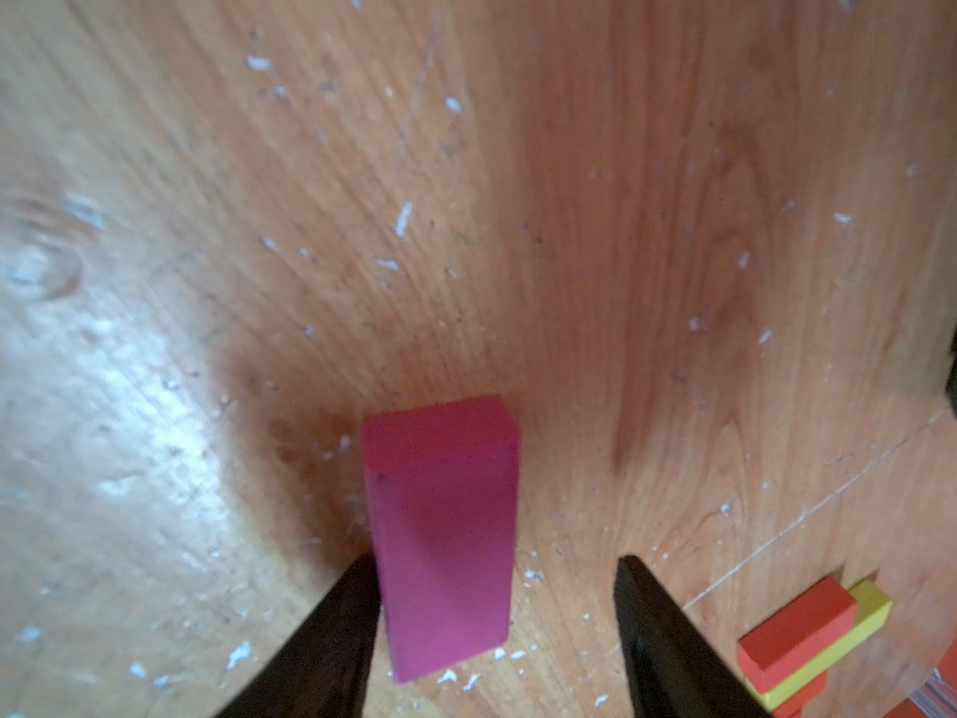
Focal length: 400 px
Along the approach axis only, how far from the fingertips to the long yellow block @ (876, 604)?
7.8 cm

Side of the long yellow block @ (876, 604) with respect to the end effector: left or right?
right

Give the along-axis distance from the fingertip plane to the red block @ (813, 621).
5.8 cm

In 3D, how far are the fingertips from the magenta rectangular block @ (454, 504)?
3.0 cm

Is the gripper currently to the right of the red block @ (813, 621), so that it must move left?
no

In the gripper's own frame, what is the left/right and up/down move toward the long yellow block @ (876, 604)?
21.8 cm to the right / 13.6 cm down

